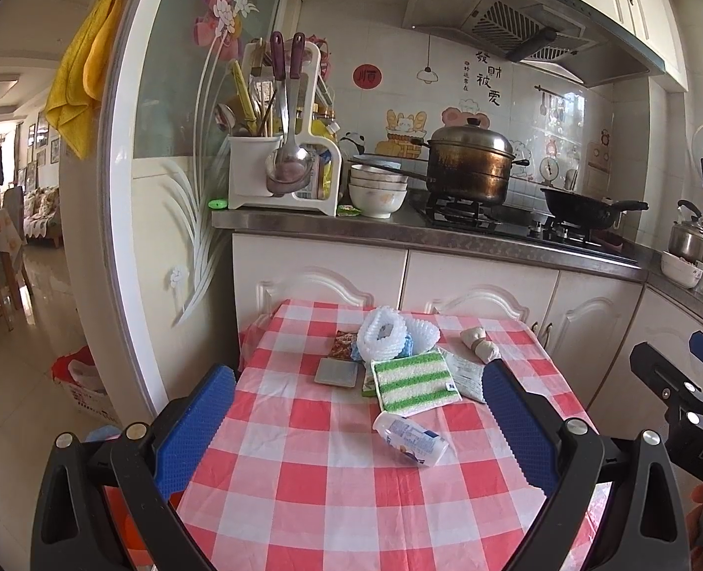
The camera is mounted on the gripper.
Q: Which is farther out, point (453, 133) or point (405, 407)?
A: point (453, 133)
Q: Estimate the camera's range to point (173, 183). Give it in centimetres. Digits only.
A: 52.0
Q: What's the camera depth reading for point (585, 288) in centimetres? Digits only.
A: 65.8
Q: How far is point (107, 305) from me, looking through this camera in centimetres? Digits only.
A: 38.8
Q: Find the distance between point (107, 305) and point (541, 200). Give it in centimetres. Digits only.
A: 144.1
